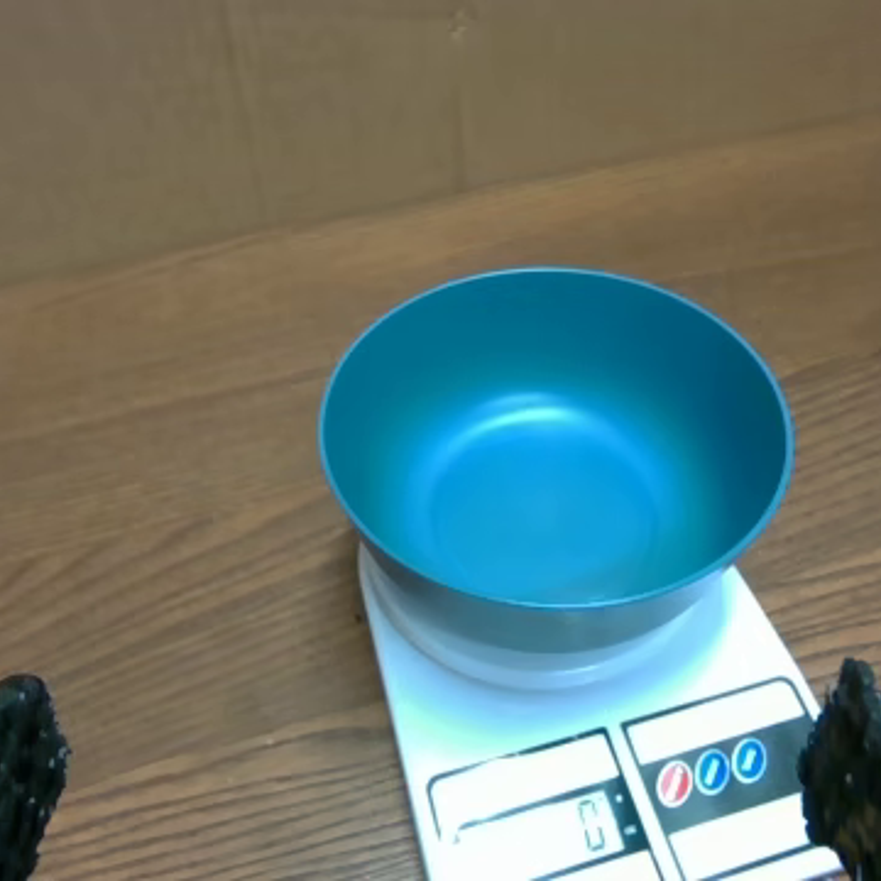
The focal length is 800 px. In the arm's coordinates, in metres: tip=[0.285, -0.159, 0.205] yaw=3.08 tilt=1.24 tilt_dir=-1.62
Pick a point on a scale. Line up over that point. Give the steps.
Scale: at (598, 759)
Going straight down, the gripper lands: below the picture
Gap right in the picture ≈ 0.048 m
Gap up in the picture ≈ 0.077 m
Picture right, in the arm's axes = (cos(yaw), sin(yaw)) = (cos(3.08), sin(3.08)) = (-0.998, 0.062)
Picture up, in the arm's axes = (-sin(yaw), cos(yaw)) = (-0.062, -0.998)
Move = gap right * picture right + gap up * picture up = 0.048 * (-0.998, 0.062) + 0.077 * (-0.062, -0.998) = (-0.053, -0.074) m
New position = tip + move = (0.285, -0.159) + (-0.053, -0.074) = (0.232, -0.233) m
Distance to move = sqrt((-0.053)^2 + (-0.074)^2) = 0.091 m
Lined up before moving (within 0.02 m)? 0.091 >= 0.02, so no
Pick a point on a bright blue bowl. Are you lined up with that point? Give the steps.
Bright blue bowl: at (554, 431)
Going straight down, the gripper lands: below the picture
Gap right in the picture ≈ 0.043 m
Gap up in the picture ≈ 0.218 m
Picture right, in the arm's axes = (cos(yaw), sin(yaw)) = (cos(3.08), sin(3.08)) = (-0.998, 0.062)
Picture up, in the arm's axes = (-sin(yaw), cos(yaw)) = (-0.062, -0.998)
Move = gap right * picture right + gap up * picture up = 0.043 * (-0.998, 0.062) + 0.218 * (-0.062, -0.998) = (-0.056, -0.215) m
New position = tip + move = (0.285, -0.159) + (-0.056, -0.215) = (0.229, -0.374) m
Distance to move = sqrt((-0.056)^2 + (-0.215)^2) = 0.222 m
Lined up (within 0.02 m)? 0.222 >= 0.02, so no
